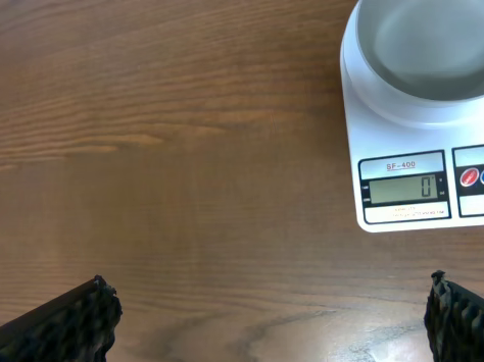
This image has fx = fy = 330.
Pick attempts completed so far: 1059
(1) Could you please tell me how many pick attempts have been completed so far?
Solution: 1059 pick attempts
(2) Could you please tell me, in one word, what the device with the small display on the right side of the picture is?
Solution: Scale
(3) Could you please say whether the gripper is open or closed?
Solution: It is open
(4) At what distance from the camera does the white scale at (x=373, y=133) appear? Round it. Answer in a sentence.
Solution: It's roughly 28 cm from the lens.
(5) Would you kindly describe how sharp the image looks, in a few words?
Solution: Fairly clear and in focus
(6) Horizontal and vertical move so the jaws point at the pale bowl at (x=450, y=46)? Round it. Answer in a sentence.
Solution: Move the gripper 14 cm right and 6 cm up.
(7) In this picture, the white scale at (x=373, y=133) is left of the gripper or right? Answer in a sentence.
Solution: It's right for the white scale at (x=373, y=133).
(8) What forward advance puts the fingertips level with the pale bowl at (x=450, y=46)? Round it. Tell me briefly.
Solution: 20 cm ahead.
